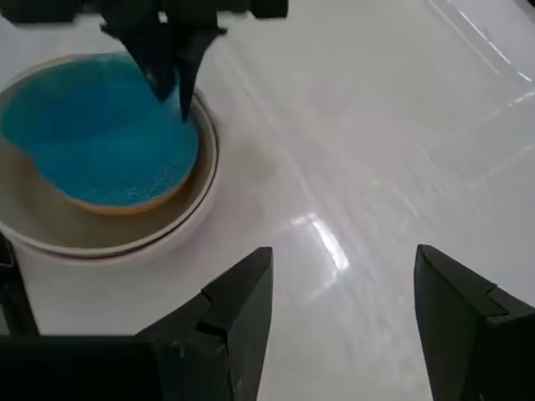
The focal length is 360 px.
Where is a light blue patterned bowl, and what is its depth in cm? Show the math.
Pixel: (109, 143)
Edges: (46, 69), (169, 191)
Span in pixels = sqrt((169 - 46)**2 + (191 - 69)**2) = 173 px
True span ~ 14.2 cm
Distance from the camera = focal length * true span / span in pixels = 360 * 14.2 / 173 = 29.5 cm
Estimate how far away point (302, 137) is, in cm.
41.4
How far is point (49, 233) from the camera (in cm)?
27.9
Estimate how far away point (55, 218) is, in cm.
29.1
